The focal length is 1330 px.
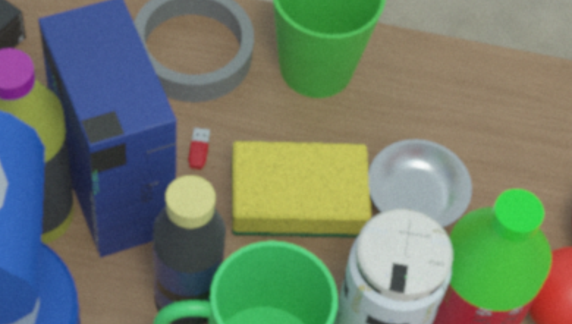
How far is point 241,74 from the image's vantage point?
3.396 feet

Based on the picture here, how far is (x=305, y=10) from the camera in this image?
1.04 metres

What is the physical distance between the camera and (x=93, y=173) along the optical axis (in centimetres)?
85.7

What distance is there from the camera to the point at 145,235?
0.95m

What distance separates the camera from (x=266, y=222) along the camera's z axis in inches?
37.69

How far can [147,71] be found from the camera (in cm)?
86.1
